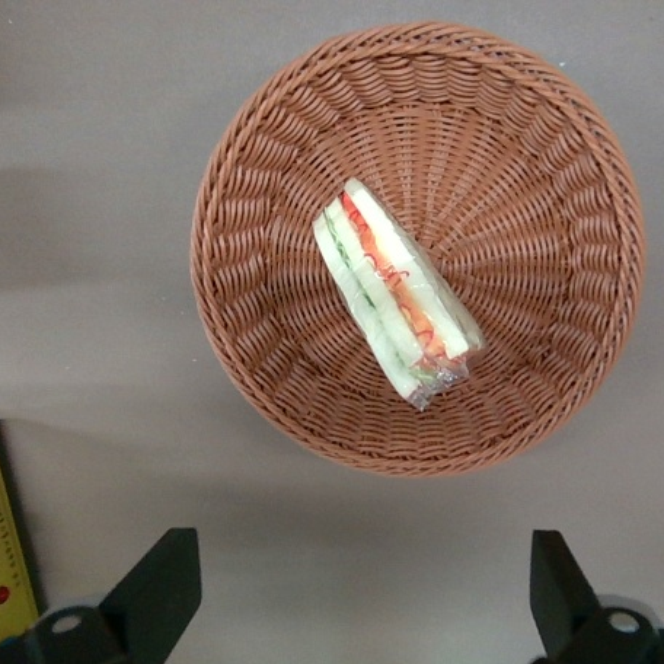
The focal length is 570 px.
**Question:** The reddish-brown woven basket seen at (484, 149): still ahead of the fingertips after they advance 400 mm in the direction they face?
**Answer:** nope

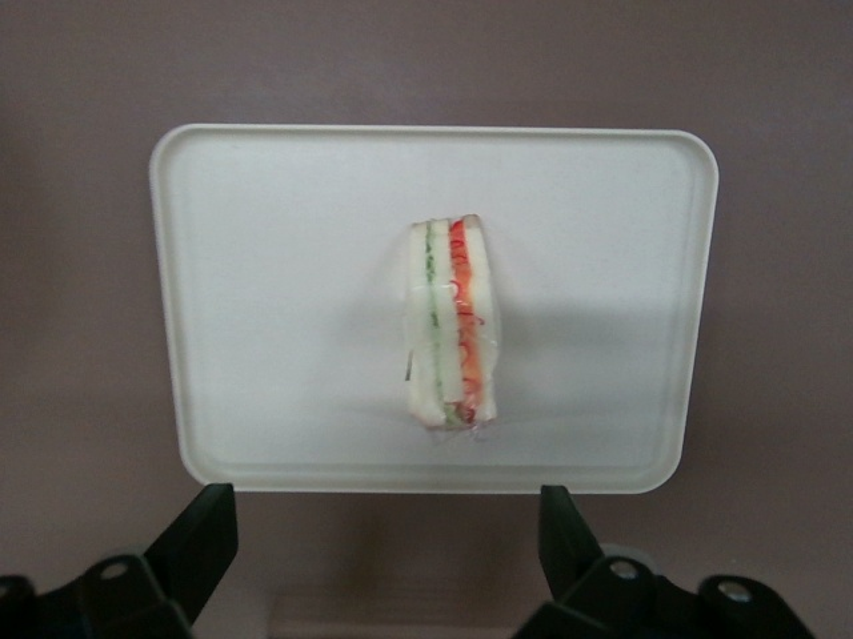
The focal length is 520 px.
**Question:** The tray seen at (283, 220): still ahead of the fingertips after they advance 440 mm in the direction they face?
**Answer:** nope

